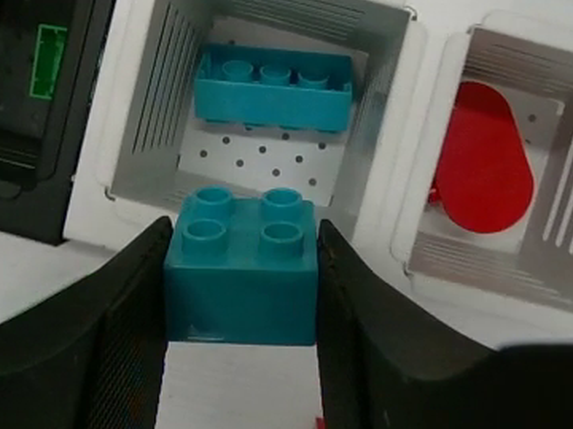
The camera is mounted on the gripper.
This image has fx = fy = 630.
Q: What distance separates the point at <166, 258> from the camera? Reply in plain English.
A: Estimated at 12.8 cm.
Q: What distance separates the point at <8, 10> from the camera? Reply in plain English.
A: Estimated at 27.9 cm.
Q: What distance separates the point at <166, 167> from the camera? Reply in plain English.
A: Estimated at 26.4 cm.
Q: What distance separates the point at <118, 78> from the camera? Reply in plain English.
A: Estimated at 17.9 cm.
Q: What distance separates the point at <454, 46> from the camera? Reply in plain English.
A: Estimated at 17.7 cm.
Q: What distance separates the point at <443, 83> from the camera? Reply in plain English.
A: Estimated at 17.8 cm.
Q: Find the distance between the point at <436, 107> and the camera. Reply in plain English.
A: It's 17.9 cm away.
